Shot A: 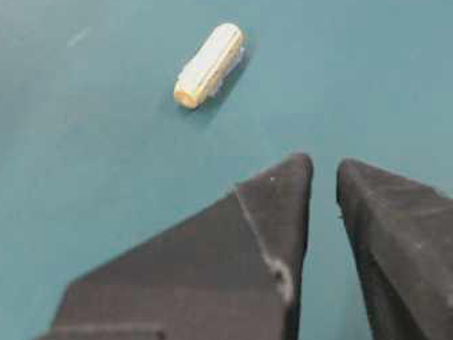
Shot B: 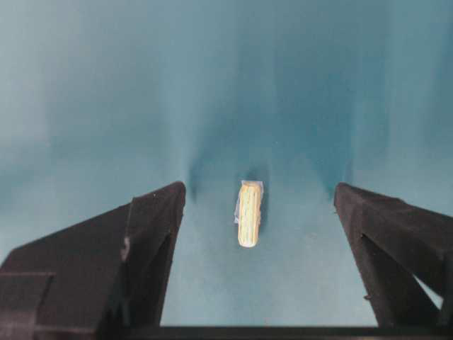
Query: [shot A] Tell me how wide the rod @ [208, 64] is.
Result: 0.4 inches, roughly.
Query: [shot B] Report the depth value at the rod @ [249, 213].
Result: I'd say 5.9 inches.
